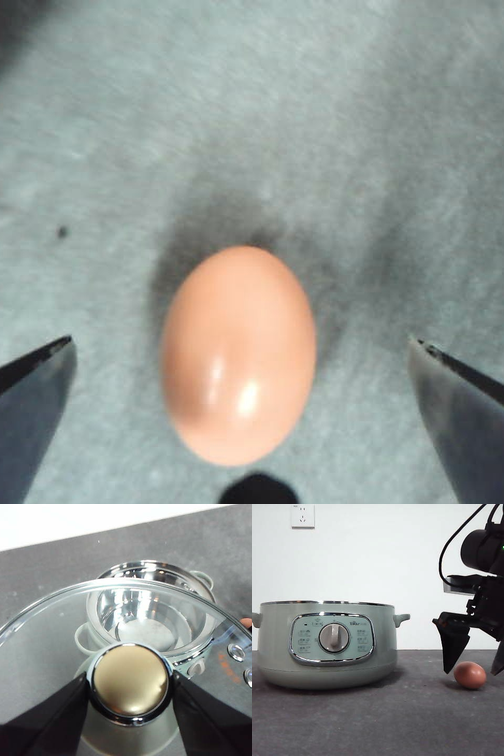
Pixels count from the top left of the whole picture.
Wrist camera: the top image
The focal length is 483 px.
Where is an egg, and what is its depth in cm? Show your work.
Location: (239, 356)
Endpoints: (239, 246), (239, 464)
Size in pixels = 464 − 246 = 218 px
True size ≈ 5.8 cm
Depth = focal length × true size / size in pixels = 483 × 5.8 / 218 = 12.9 cm
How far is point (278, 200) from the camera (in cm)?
15.7
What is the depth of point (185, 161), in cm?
16.0
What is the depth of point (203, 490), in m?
0.155
